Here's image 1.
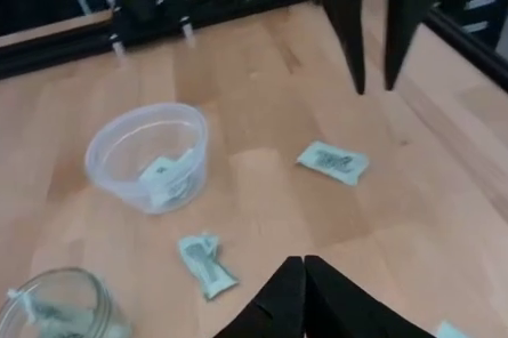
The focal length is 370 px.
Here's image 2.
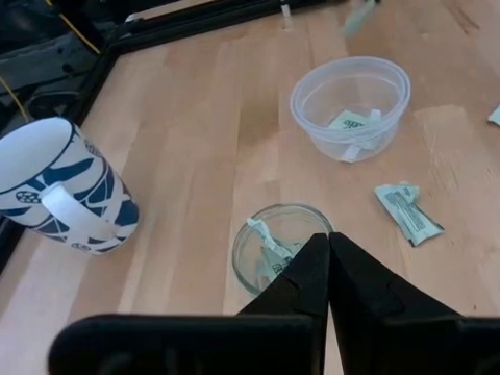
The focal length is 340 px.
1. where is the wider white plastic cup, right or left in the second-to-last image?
left
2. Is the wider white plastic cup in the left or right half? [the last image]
right
